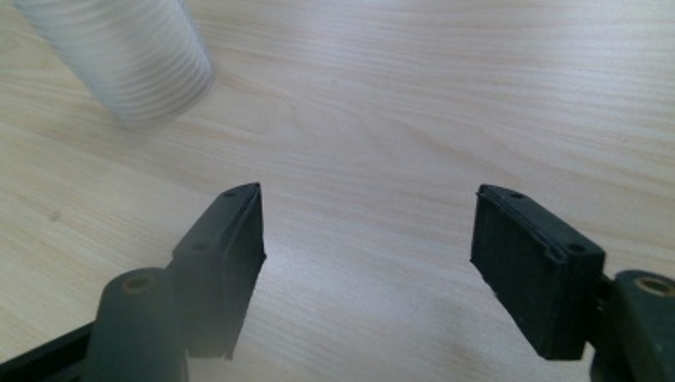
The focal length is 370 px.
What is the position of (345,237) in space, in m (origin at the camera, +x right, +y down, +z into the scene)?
(0.003, 0.019, 0.157)

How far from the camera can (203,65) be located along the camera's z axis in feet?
0.710

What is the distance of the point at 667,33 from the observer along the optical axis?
19.7cm

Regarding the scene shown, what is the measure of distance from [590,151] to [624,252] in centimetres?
4.8

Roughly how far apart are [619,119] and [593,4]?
0.309 ft

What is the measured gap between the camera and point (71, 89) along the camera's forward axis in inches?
9.59

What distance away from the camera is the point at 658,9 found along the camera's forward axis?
0.209 m

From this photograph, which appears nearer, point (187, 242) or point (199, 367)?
point (187, 242)

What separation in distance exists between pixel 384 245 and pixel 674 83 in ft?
0.535

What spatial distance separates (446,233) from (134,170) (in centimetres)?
16.0

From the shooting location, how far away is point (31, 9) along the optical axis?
0.161m

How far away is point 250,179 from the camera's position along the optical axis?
18.1 centimetres

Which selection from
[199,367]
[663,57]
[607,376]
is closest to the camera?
[607,376]

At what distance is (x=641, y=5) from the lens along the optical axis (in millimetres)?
213

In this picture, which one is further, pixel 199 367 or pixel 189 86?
pixel 189 86

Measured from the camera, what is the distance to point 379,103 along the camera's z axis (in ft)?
0.649

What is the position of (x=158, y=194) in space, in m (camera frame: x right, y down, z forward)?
(-0.089, 0.002, 0.183)

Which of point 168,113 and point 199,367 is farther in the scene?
point 168,113

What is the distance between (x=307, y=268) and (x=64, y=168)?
6.06 inches

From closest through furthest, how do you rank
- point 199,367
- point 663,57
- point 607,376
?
point 607,376, point 199,367, point 663,57

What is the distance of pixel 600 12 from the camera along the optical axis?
0.705ft

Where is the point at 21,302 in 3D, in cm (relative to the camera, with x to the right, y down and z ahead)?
(-13.7, 4.8, 16.0)

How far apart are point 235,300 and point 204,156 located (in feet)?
0.432
